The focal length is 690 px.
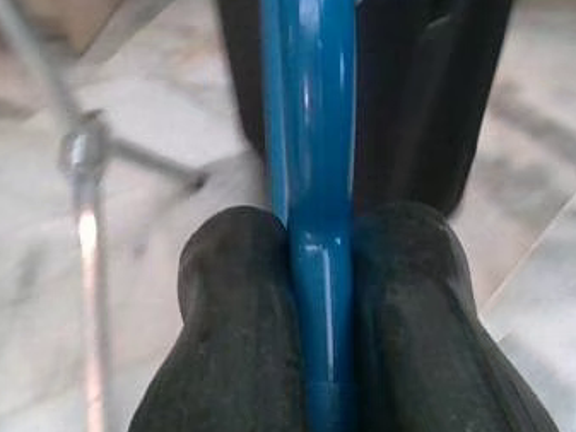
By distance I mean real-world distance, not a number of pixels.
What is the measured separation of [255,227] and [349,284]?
1.4 cm

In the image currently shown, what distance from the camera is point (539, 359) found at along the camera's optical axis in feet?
2.710

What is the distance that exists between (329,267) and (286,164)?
1.4 centimetres

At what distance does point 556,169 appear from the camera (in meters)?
1.022

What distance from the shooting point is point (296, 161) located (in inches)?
3.26

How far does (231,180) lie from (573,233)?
489 mm

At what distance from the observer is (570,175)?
1012 mm

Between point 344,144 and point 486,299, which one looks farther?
point 486,299

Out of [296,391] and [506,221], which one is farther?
[506,221]

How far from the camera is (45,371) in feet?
2.786

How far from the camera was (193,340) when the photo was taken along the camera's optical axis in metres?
0.069

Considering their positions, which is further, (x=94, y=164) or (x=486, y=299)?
(x=486, y=299)

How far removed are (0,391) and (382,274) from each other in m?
0.869

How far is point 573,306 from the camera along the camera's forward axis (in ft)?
2.857

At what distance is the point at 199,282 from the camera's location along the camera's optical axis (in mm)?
79

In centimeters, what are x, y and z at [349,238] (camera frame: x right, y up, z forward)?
(0.7, -0.3, 8.5)

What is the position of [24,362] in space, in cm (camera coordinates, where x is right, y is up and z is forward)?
(-33.7, -18.9, 85.9)
